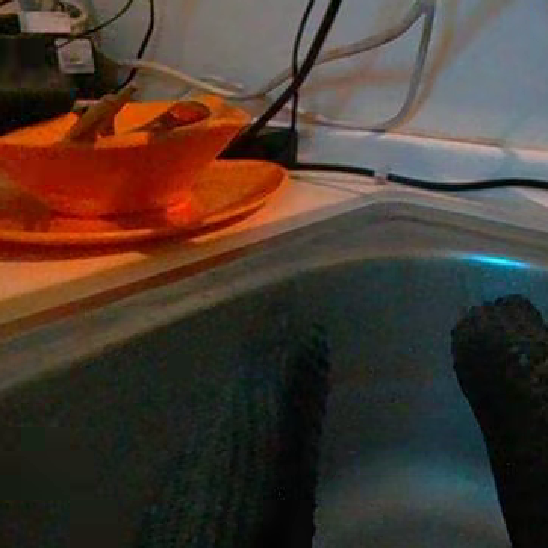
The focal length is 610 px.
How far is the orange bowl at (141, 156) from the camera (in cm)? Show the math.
True size ≈ 12.7 cm
Opposite edges: (9, 177), (227, 143)
Size in the image = √((227 - 9)² + (177 - 143)²) = 221 px
Depth = focal length × true size / size in the image = 610 × 12.7 / 221 = 35.1 cm
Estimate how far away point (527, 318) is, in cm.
9.2
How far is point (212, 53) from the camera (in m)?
0.578
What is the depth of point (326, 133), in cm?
52.0
